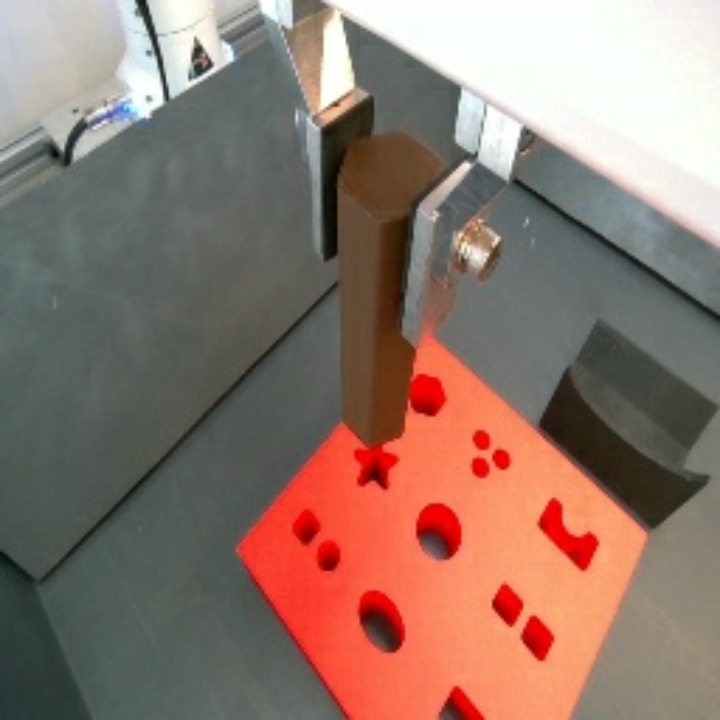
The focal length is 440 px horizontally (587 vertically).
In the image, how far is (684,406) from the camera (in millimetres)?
419

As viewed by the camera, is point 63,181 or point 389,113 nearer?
point 63,181

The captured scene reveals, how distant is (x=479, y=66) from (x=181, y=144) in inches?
16.16

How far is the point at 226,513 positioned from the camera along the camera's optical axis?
15.95 inches

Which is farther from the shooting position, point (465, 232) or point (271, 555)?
point (271, 555)

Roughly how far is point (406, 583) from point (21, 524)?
0.318 m

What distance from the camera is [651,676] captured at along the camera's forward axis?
0.341 metres

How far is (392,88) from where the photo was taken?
53.3 centimetres

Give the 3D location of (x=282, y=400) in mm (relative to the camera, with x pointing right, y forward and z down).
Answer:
(-71, 458, 29)

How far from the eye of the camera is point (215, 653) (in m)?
0.352

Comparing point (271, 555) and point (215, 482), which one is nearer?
point (271, 555)

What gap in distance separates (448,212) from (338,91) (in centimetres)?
4.9

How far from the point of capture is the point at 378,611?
0.351 meters

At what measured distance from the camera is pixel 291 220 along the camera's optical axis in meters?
0.486

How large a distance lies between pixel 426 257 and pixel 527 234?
19.72 inches

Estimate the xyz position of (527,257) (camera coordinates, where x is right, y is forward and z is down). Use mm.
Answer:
(219, 546, -99)

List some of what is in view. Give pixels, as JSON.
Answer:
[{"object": "red block", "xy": [451, 549]}]

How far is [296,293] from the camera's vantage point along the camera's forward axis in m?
0.494
